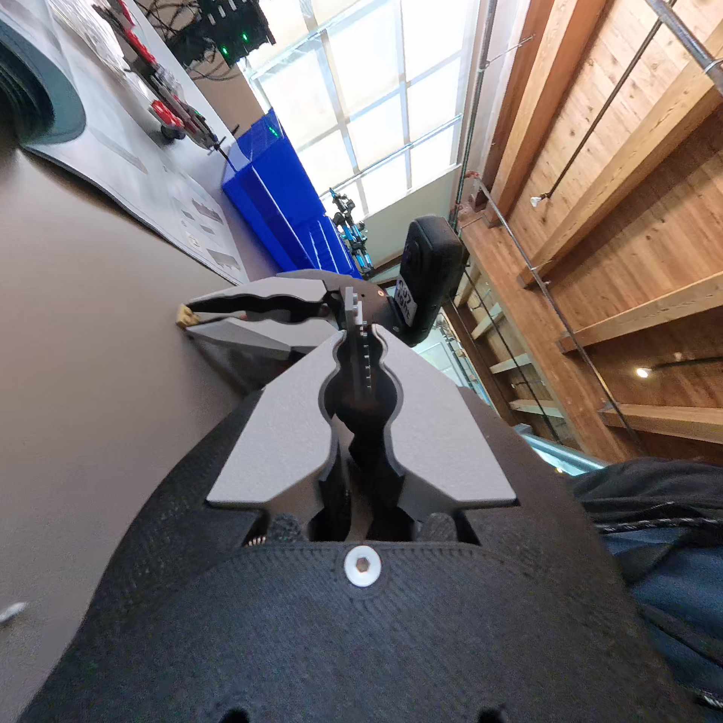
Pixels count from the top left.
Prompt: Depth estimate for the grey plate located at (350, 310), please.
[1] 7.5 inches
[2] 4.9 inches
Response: 2

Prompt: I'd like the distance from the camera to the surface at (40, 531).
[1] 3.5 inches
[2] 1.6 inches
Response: 1

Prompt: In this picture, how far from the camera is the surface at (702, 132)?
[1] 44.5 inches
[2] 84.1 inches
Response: 2

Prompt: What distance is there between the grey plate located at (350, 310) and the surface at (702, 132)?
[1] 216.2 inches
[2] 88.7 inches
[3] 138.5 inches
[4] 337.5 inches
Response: 3

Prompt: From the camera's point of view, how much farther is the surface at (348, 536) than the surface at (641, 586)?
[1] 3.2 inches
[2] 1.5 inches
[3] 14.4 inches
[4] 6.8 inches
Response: 1

